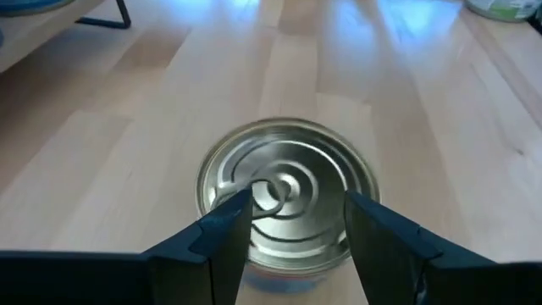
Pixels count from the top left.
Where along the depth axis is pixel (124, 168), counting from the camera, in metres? 0.170
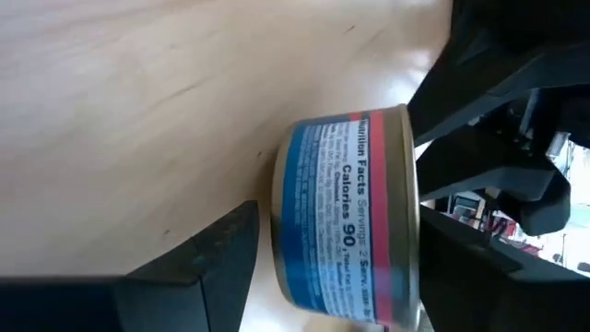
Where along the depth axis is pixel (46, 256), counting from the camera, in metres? 0.072
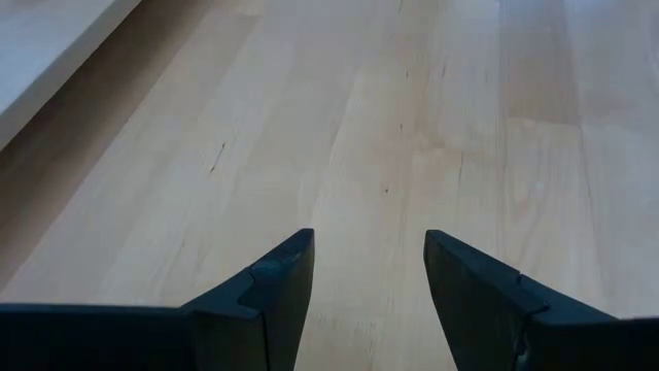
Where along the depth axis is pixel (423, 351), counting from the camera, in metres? 0.131
